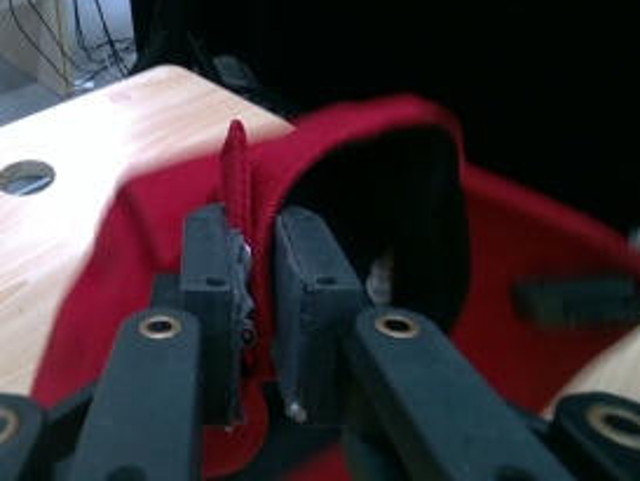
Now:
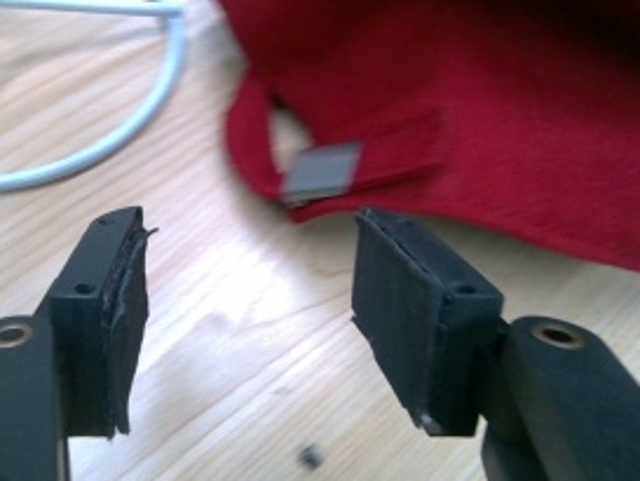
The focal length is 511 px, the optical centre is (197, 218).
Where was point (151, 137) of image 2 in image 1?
out of view
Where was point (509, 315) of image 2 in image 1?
on the gripper
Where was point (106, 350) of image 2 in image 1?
on the gripper
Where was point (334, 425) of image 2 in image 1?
out of view
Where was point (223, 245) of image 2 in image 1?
out of view
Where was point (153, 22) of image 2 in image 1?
out of view
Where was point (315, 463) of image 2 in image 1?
out of view
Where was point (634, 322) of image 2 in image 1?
out of view
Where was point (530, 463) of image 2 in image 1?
on the gripper
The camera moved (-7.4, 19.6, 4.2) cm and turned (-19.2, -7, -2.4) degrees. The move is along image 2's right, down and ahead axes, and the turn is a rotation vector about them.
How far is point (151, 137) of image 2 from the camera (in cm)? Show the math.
Same point in image 1: out of view, so can't triangulate
Depth ≈ 18.6 cm
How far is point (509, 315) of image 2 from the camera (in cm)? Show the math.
Same point in image 1: it moves with the camera, so can't triangulate
Depth ≈ 15.2 cm
